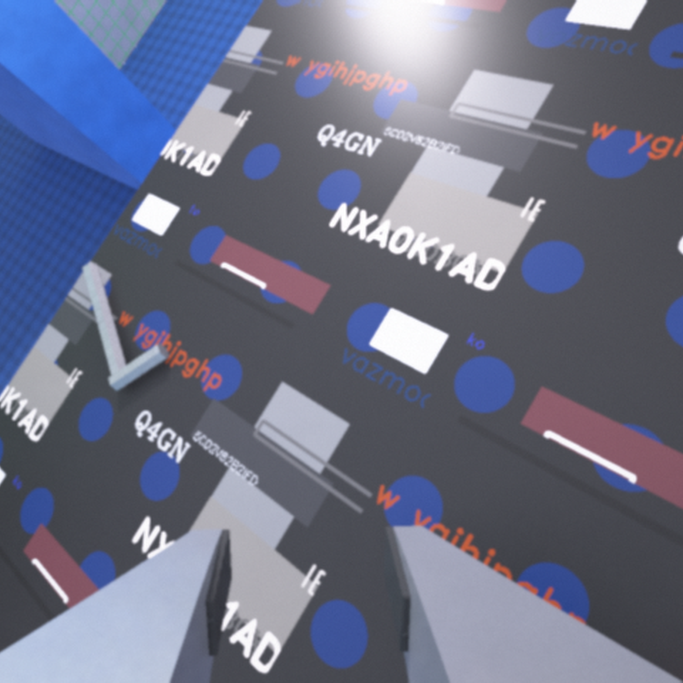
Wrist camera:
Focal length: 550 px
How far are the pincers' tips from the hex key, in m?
0.183

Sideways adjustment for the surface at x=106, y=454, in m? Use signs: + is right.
-0.091

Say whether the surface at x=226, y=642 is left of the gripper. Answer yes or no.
yes

